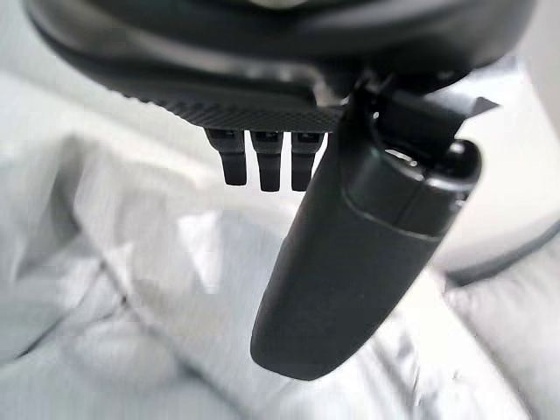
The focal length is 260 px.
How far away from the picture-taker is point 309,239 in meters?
0.06

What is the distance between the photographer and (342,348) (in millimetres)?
81

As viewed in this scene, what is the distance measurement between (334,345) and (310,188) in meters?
0.05

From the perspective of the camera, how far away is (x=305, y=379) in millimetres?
93

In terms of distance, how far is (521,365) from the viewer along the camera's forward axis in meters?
0.47

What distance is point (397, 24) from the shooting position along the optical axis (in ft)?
0.13

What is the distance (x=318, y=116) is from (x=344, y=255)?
34 mm

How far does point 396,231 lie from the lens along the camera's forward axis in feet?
0.18

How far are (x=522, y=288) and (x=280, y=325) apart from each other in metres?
0.64

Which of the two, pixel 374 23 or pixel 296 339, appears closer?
pixel 374 23

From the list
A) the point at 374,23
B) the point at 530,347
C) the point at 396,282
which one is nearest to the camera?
the point at 374,23

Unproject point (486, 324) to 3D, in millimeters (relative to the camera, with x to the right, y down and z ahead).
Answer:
(380, 203, 519)

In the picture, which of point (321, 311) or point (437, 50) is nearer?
point (437, 50)

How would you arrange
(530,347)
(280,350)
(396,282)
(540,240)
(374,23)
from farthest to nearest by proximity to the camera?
1. (540,240)
2. (530,347)
3. (280,350)
4. (396,282)
5. (374,23)

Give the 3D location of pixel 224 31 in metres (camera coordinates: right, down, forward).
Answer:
(-0.011, -0.030, 0.043)

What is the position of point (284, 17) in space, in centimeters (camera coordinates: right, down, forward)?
(-0.1, -3.2, 4.2)

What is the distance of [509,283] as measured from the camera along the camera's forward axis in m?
0.54

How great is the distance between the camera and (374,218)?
0.181 feet

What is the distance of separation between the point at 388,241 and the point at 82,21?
0.07 meters

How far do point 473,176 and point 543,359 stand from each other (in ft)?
2.08

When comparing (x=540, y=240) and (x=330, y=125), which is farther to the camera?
(x=540, y=240)

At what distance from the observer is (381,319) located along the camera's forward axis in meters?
0.07

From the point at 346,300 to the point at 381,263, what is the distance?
1.5 cm
